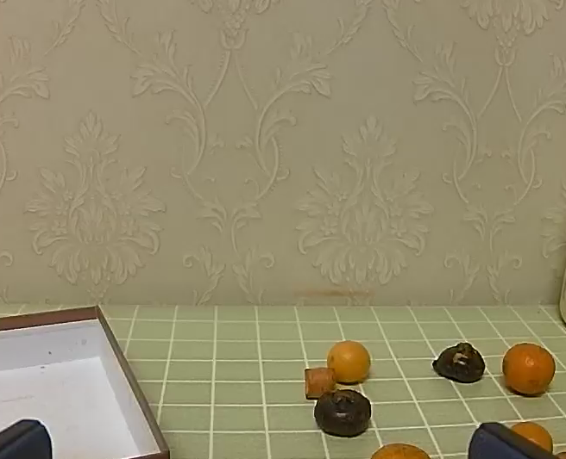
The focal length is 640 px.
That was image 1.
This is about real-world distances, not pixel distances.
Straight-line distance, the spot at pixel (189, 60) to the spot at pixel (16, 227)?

About 239 millimeters.

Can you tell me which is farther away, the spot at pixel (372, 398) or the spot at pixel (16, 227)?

The spot at pixel (16, 227).

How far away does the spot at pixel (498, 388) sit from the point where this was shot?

About 483 millimeters.

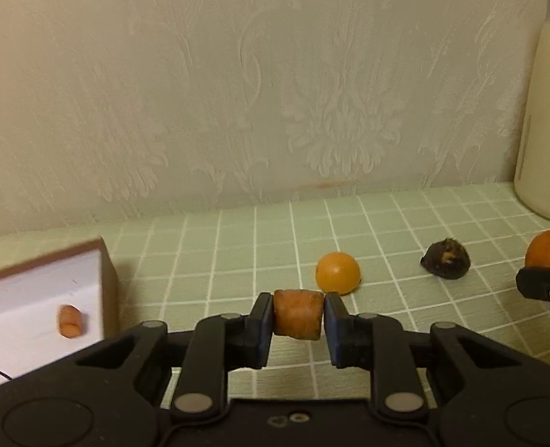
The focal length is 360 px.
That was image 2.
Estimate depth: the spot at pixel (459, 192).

About 380 millimeters.

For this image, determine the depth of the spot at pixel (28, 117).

About 349 millimeters.

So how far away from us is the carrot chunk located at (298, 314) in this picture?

About 136 millimeters.

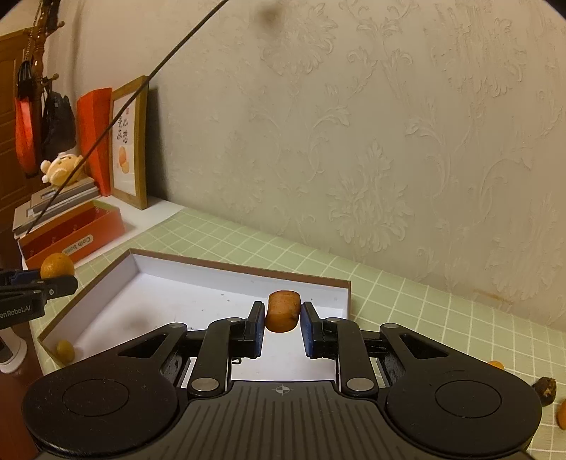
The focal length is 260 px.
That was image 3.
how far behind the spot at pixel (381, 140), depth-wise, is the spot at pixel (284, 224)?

About 163 millimeters.

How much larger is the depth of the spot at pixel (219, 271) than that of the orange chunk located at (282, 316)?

About 205 millimeters.

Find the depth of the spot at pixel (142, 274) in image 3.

About 379 millimeters.

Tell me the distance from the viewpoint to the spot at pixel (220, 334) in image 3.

About 84 millimeters.

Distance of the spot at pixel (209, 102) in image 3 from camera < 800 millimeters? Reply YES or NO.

YES.

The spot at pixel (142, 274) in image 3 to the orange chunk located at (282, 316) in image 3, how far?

About 334 millimeters.

